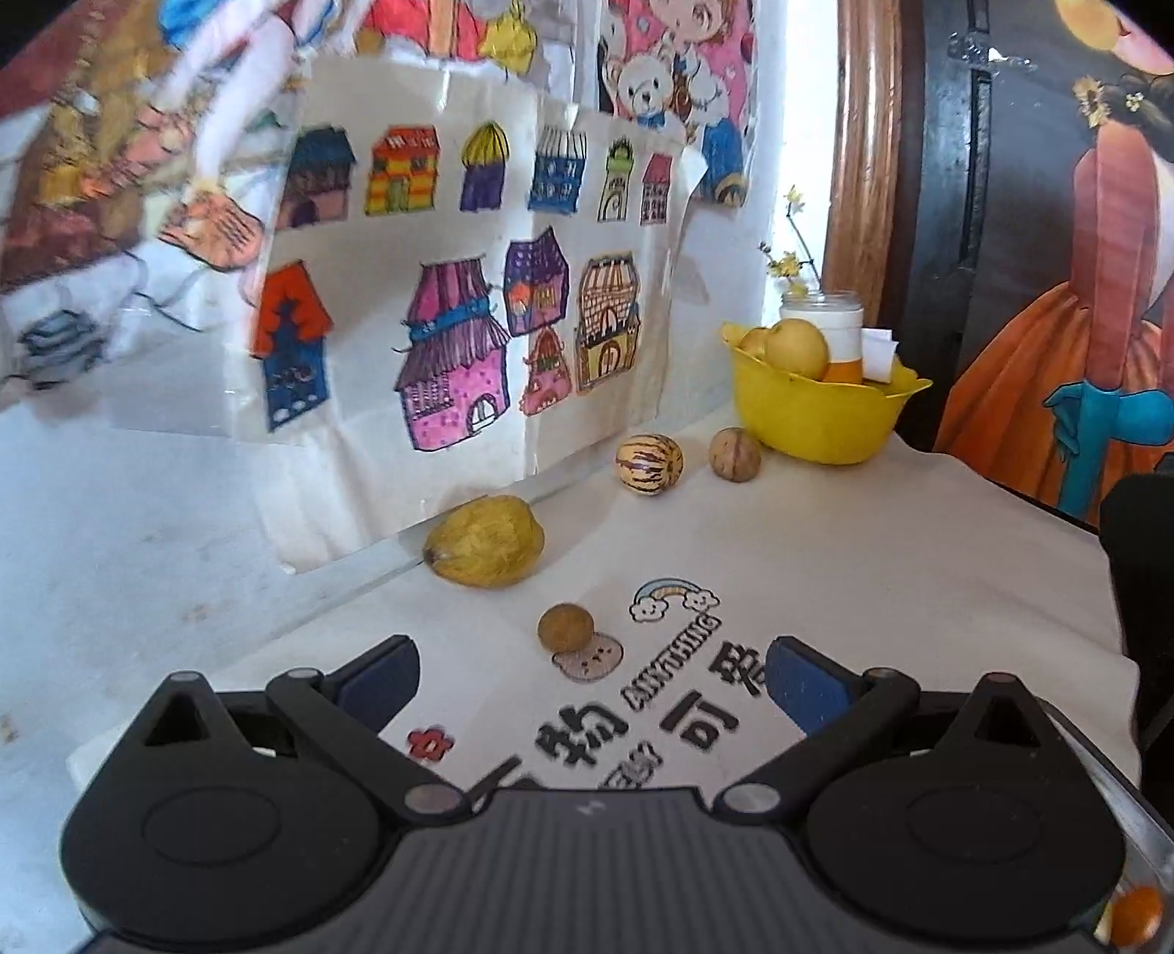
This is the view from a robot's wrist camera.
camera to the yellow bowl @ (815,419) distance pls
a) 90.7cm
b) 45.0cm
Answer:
b)
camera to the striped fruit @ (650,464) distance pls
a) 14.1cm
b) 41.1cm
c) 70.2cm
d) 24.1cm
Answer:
b)
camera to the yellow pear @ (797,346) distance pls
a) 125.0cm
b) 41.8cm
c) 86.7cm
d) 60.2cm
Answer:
b)
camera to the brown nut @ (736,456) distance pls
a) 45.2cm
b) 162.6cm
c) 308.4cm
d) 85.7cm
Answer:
a)
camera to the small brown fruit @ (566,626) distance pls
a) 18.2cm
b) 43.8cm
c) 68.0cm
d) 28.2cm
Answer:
d)
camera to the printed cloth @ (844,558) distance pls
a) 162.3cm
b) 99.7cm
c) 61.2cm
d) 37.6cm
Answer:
d)
